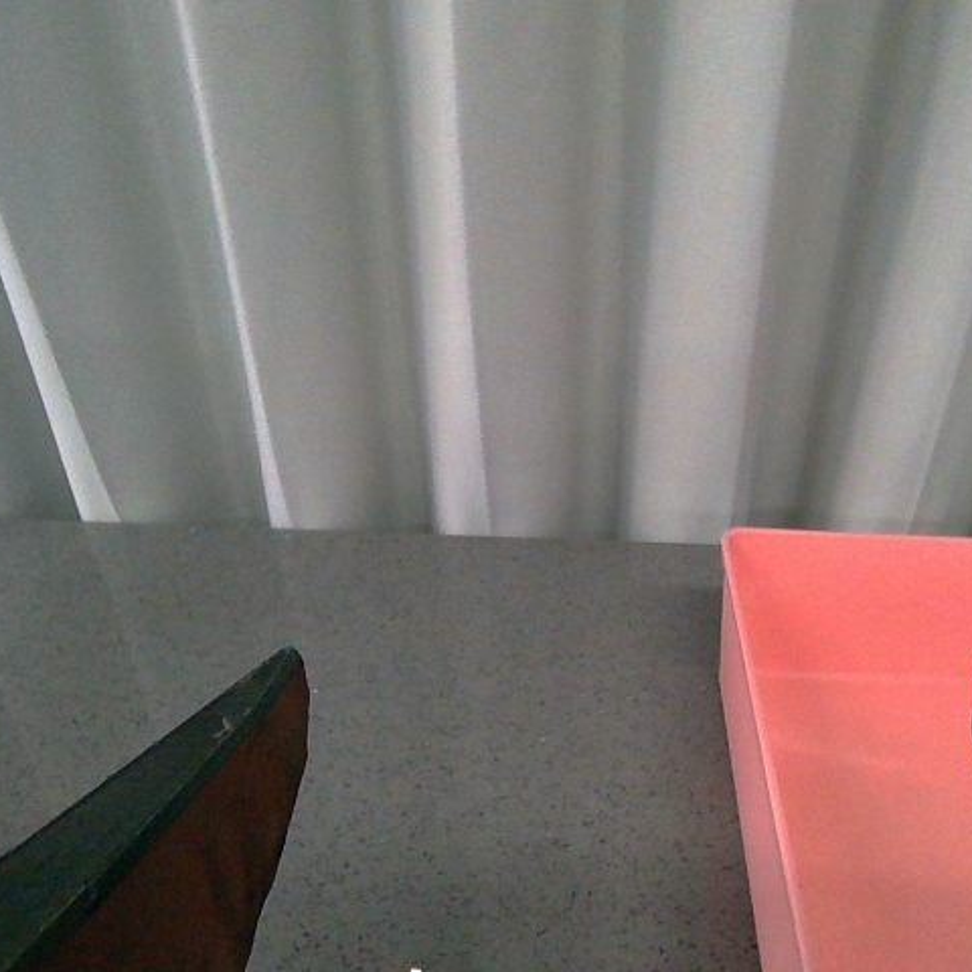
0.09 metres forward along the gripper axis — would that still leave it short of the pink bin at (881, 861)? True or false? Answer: True.
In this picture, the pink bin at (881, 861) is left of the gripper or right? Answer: Right.
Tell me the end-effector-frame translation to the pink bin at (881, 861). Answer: Right 0.158 metres, then down 0.303 metres, then forward 0.189 metres.
